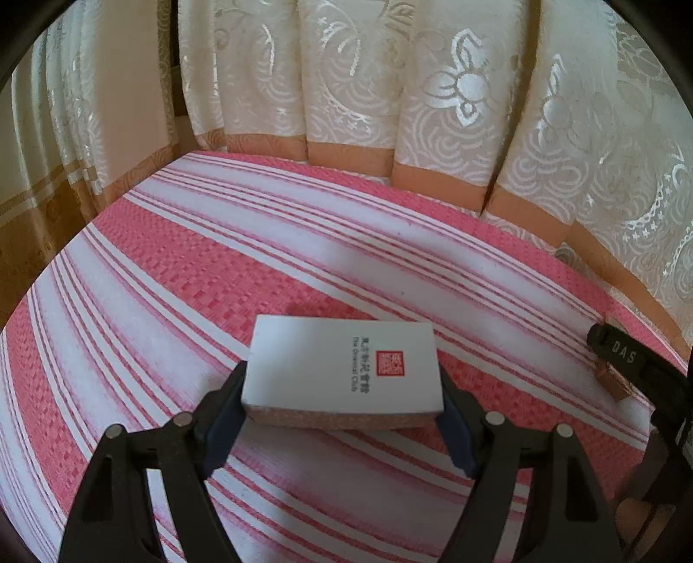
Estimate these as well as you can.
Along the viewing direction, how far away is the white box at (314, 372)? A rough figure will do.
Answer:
4 in
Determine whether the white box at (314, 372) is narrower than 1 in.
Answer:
No
